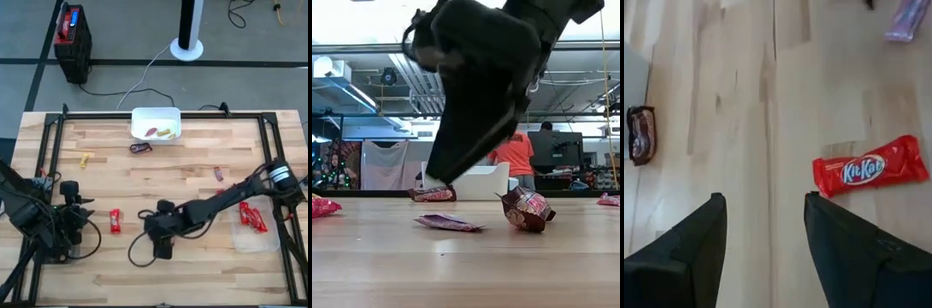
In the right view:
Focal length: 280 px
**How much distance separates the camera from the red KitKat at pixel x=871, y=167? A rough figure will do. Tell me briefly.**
That's 24 centimetres.

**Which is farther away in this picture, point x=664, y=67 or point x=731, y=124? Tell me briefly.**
Point x=664, y=67 is farther.

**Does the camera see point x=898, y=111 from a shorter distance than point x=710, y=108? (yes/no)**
yes

